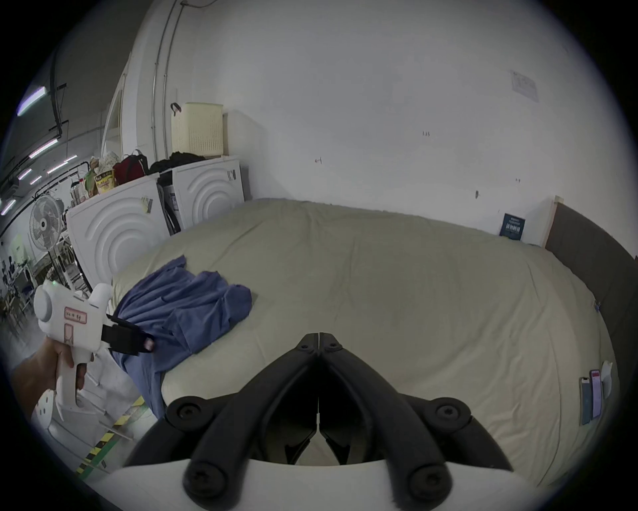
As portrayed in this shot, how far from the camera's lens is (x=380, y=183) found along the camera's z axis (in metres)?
1.019

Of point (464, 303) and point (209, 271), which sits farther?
point (209, 271)

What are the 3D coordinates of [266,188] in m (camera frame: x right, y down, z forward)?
(-0.413, -0.528, 1.387)

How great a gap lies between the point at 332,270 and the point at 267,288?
0.556 feet

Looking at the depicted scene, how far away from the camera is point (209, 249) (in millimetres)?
618

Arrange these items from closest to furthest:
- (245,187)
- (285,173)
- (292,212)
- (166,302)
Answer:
(166,302), (292,212), (285,173), (245,187)

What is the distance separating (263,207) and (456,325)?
41.89 inches

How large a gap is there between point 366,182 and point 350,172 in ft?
0.372

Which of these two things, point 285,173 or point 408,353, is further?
point 285,173

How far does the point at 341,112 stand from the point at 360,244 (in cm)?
86.4

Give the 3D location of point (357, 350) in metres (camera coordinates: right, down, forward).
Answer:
(0.065, 0.159, 0.288)

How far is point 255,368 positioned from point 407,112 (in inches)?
48.49

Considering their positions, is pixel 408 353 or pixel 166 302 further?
pixel 166 302

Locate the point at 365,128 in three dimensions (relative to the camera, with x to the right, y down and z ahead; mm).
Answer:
(262, -728, 904)

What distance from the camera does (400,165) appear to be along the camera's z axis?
92.2cm

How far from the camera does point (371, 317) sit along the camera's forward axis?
1.141 feet

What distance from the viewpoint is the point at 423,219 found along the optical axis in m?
0.870

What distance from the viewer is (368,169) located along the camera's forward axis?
101.4cm

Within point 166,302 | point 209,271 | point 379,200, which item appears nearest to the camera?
point 166,302

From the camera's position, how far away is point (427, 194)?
92.5 cm

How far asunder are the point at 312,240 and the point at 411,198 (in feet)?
2.313

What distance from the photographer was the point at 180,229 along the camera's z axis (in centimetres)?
94.8

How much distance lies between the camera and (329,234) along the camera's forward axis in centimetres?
68.9
